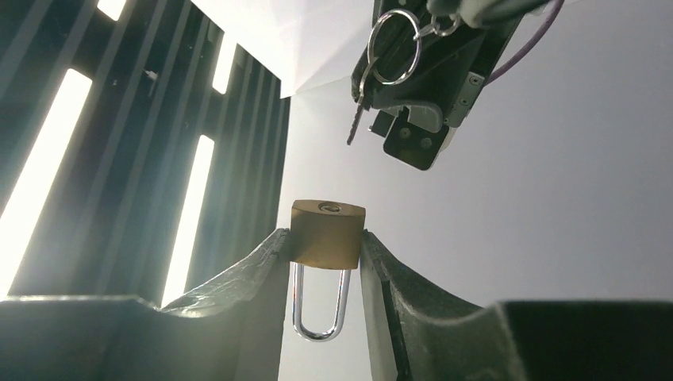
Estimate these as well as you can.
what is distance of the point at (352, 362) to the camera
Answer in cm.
68.9
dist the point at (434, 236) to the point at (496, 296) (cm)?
15.7
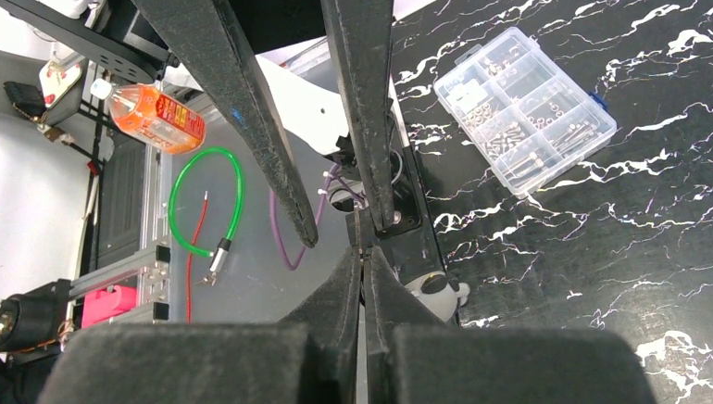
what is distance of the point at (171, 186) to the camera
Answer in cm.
82.9
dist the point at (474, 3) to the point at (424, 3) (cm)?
8.9
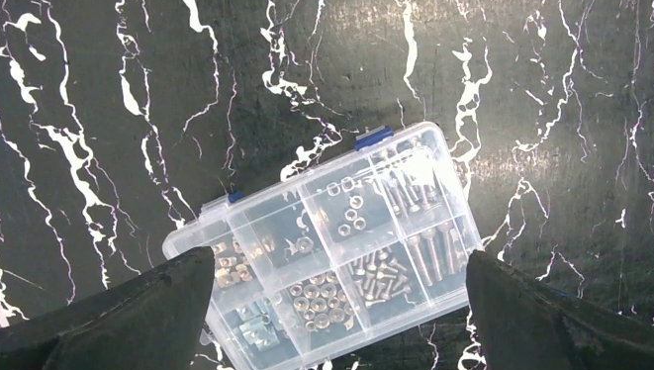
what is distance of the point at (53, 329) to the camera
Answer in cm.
7.7
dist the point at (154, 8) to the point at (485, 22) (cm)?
22.3
